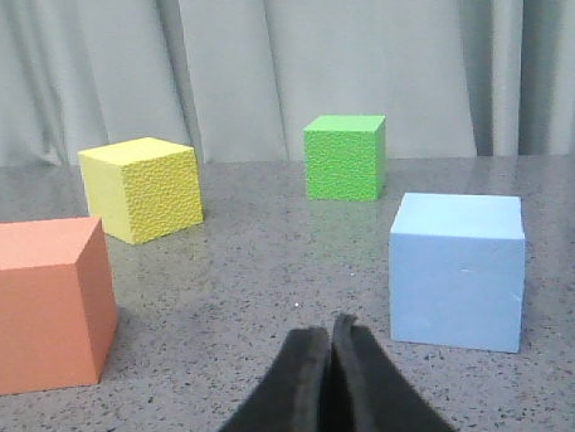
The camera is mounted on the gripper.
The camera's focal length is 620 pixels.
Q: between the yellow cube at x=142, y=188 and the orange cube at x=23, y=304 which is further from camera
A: yellow cube
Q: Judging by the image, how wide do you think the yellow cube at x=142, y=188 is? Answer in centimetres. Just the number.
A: 8.4
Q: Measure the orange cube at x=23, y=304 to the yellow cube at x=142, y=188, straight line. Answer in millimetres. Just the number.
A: 182
